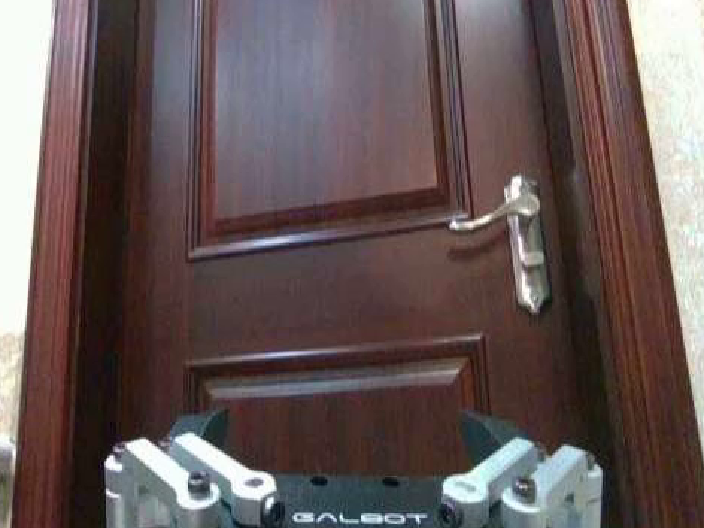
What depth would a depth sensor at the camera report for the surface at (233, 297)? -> 741 mm or so.
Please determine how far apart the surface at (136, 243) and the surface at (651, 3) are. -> Estimated: 777 mm.
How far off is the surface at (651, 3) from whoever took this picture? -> The depth is 617 mm.
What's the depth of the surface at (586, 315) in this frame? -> That's 615 mm.
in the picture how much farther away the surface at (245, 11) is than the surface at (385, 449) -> The surface at (245, 11) sits 158 mm further back.
